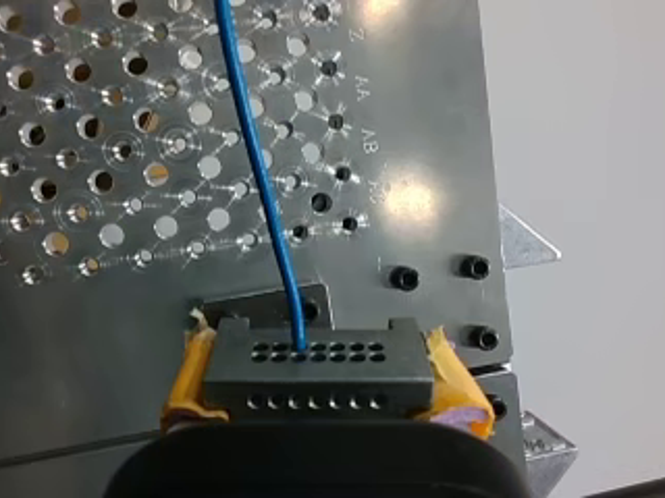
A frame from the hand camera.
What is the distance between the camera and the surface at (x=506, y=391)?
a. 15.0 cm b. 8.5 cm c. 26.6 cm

c

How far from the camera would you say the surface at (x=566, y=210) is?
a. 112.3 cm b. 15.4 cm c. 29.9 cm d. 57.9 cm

c

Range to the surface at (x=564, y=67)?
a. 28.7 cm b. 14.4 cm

a

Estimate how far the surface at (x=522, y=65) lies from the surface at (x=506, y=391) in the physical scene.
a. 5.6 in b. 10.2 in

a

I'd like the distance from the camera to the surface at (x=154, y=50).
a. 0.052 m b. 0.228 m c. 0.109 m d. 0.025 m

b

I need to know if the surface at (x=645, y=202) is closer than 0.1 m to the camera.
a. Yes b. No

b

